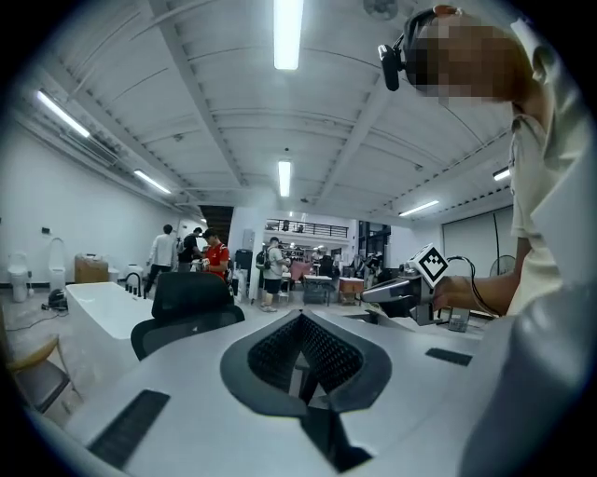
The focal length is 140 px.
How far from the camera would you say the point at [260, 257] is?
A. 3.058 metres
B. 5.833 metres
A.
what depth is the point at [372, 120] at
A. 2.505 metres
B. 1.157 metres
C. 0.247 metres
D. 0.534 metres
B.
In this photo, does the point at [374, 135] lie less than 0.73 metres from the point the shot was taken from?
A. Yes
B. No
B.
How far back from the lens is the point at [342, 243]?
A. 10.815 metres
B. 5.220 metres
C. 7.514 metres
B.
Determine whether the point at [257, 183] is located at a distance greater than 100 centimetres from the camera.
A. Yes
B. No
A.
